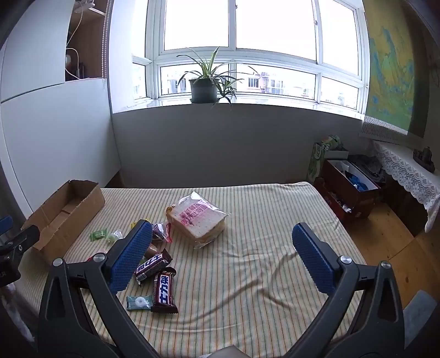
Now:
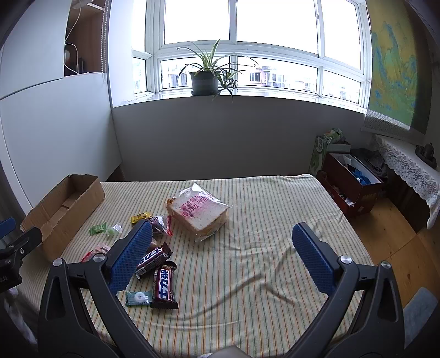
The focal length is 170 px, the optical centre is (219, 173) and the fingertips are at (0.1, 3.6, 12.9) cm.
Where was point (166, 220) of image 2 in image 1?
[166, 227]
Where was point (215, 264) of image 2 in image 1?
[213, 270]
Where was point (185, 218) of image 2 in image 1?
[184, 225]
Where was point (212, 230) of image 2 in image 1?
[210, 237]
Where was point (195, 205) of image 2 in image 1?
[194, 213]
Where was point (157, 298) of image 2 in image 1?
[157, 303]
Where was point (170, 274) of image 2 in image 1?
[170, 280]
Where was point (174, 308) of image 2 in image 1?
[174, 312]
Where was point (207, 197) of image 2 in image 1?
[205, 205]
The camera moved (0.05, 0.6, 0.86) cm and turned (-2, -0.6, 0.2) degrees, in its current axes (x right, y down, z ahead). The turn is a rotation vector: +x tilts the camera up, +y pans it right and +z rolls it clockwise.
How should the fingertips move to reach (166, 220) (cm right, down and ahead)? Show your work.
Same point in image 1: (166, 227)
Lens distortion: small
Without the rotation = (166, 227) rotated by (2, 0.6, -0.2) degrees = (169, 221)
Parallax in x = 169 − 166 = 3 px, too small to triangulate
Depth ≈ 30.3 cm
Right of the camera ≈ -10.1 cm
Down from the camera ≈ 8.8 cm
From the fingertips = (right, down, depth) − fingertips = (-10.1, 8.8, 30.3) − (0.1, 3.6, 12.9) = (-10.2, 5.2, 17.4) cm
Between the fingers? no
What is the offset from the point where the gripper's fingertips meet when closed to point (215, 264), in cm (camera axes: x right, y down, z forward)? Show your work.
Same point in image 1: (213, 270)
Lens distortion: too large to triangulate
Depth ≈ 24.3 cm
Right of the camera ≈ -0.7 cm
Down from the camera ≈ 14.5 cm
From the fingertips = (right, down, depth) − fingertips = (-0.7, 14.5, 24.3) − (0.1, 3.6, 12.9) = (-0.8, 10.9, 11.4) cm
Between the fingers? no
